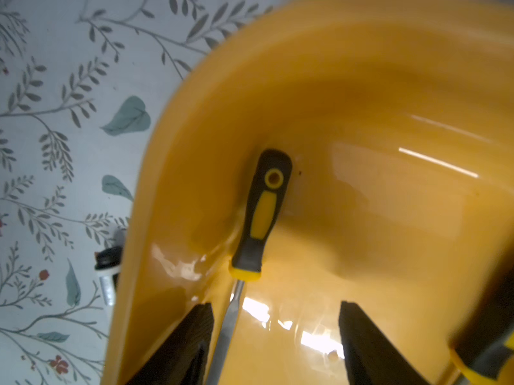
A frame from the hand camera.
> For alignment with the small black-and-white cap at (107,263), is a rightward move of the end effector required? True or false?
false
